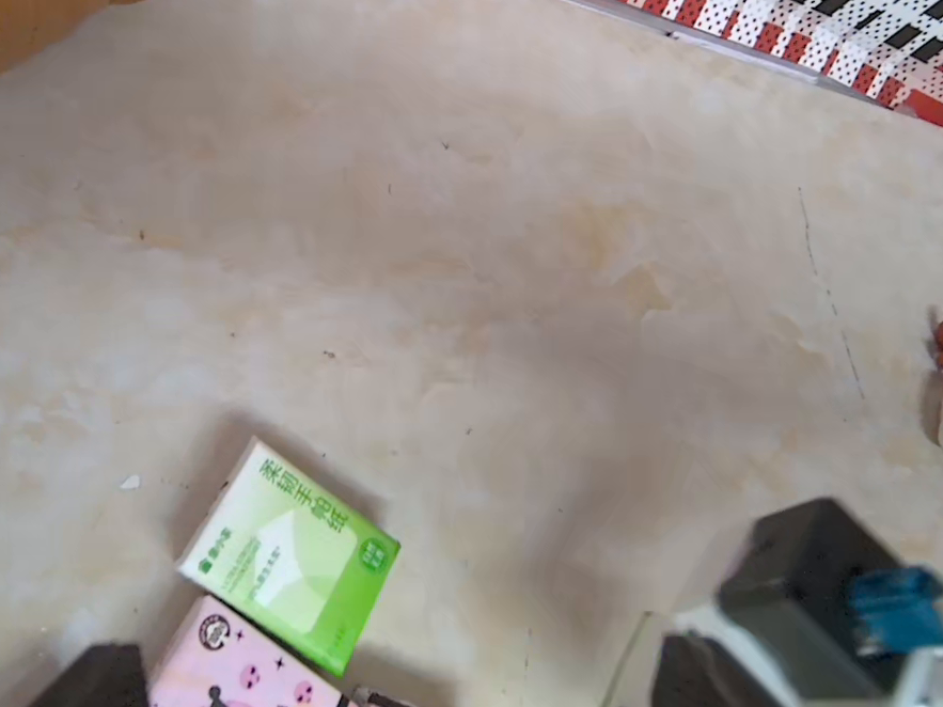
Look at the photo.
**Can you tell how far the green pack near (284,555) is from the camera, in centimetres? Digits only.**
27.6

